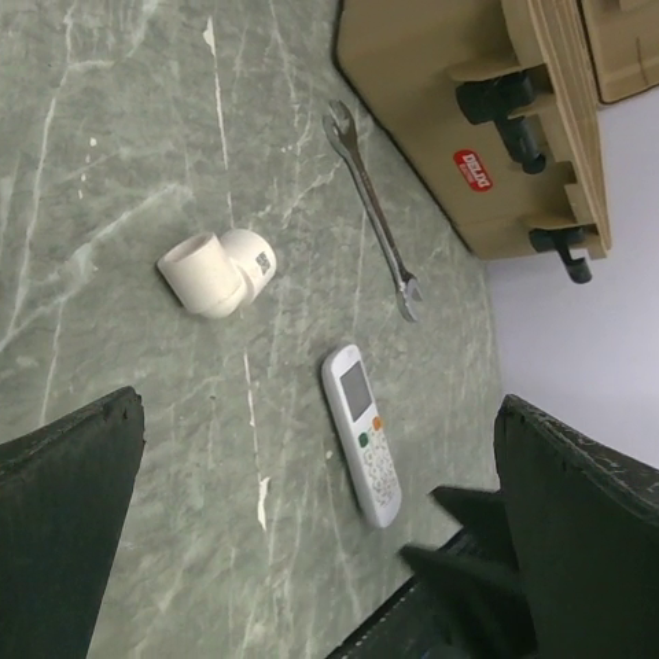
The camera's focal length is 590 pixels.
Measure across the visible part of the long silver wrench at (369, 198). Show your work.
True size ≈ 20.6 cm
Edge pixels: (329, 102), (412, 299)
Size in the image = √((412 − 329)² + (299 − 102)²) = 214 px
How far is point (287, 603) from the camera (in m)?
0.376
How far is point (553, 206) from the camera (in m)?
0.666
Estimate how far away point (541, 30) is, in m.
0.451
